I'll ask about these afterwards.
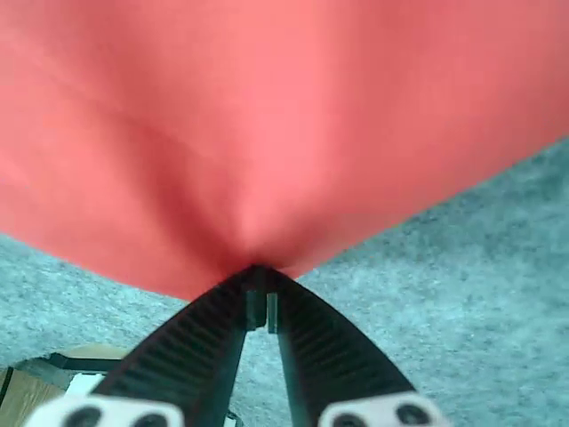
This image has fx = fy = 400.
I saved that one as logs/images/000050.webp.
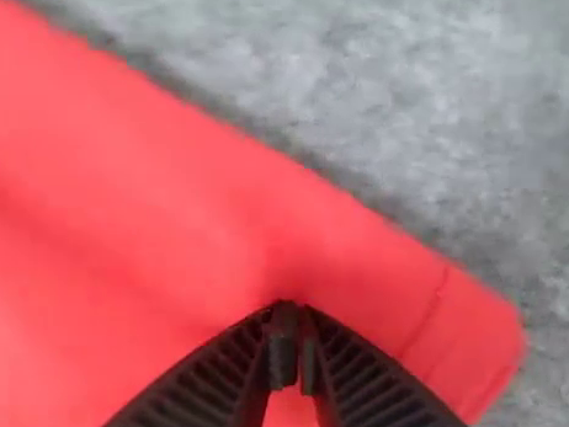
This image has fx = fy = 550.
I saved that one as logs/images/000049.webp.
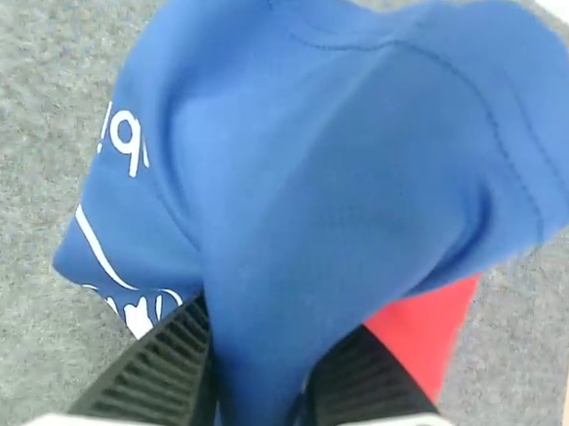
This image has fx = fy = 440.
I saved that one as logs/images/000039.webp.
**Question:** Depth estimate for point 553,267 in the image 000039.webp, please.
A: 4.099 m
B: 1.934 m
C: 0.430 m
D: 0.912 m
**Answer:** C: 0.430 m

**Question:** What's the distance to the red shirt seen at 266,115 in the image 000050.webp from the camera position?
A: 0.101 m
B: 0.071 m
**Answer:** A: 0.101 m

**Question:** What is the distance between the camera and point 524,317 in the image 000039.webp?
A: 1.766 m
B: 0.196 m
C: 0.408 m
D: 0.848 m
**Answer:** C: 0.408 m

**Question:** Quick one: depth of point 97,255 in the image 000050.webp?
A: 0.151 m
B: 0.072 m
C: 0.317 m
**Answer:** A: 0.151 m

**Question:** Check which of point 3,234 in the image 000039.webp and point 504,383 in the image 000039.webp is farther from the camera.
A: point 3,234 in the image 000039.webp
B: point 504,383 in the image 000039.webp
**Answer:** B: point 504,383 in the image 000039.webp

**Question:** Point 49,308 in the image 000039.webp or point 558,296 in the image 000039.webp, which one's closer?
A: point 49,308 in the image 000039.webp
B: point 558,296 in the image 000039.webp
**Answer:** A: point 49,308 in the image 000039.webp

